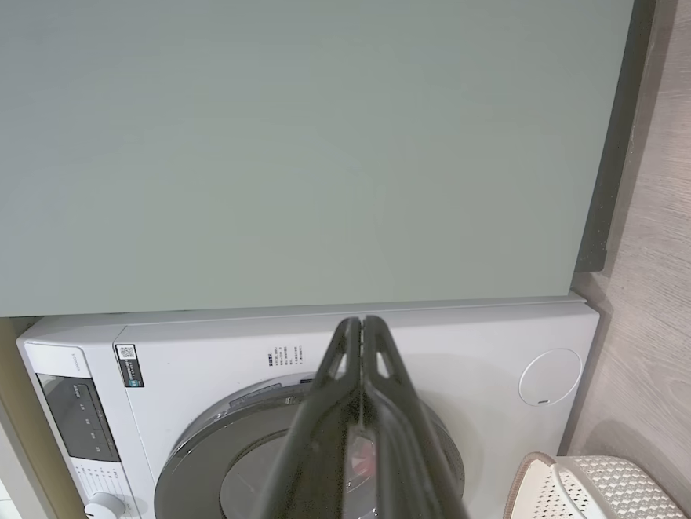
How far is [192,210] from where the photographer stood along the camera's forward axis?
1.589 ft

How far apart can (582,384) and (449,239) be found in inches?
15.58

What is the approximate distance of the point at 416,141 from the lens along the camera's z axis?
0.492 m

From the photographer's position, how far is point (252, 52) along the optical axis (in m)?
0.446

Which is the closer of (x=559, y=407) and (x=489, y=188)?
(x=489, y=188)

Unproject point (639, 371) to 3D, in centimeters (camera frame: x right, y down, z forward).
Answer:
(44.9, 16.9, 54.4)

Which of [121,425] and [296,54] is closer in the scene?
[296,54]

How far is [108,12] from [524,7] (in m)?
0.460

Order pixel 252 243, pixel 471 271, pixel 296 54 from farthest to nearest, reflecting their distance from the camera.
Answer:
pixel 471 271 → pixel 252 243 → pixel 296 54

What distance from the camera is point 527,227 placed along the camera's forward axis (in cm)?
54.0

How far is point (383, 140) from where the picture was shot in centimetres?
48.7

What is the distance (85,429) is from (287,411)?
30.9 cm

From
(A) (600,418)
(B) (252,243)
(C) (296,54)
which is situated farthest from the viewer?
(A) (600,418)

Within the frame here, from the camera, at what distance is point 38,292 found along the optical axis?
489mm

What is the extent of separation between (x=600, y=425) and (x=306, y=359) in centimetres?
52.6

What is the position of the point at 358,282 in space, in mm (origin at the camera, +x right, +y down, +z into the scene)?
(19, 32, 535)

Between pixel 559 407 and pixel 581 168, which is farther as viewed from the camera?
pixel 559 407

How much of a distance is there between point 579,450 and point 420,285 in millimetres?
473

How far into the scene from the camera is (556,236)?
1.803ft

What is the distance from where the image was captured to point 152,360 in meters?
0.521

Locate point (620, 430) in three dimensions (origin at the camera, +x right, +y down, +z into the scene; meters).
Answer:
(0.449, 0.277, 0.573)

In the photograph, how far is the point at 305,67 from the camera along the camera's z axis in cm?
45.6

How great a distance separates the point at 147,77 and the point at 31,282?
29.1cm
